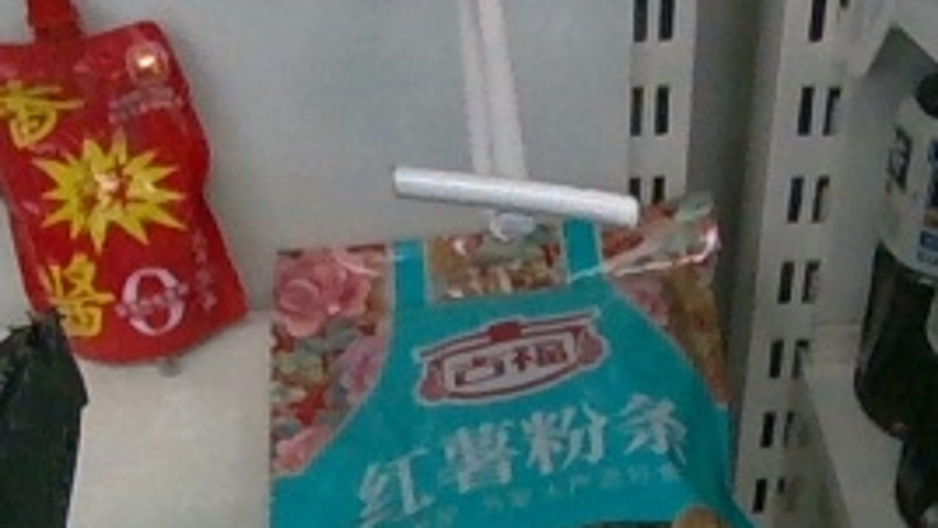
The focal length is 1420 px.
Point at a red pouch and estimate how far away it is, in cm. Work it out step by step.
Pixel: (89, 134)
Opposite edges: (5, 200), (200, 133)
Size in pixels = √((200 - 5)² + (200 - 133)²) = 206 px
Actual size ≈ 8.7 cm
Depth = focal length · actual size / size in pixels = 1420 · 8.7 / 206 = 60.0 cm
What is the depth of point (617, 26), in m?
0.61
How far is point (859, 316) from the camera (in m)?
0.70
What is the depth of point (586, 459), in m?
0.51
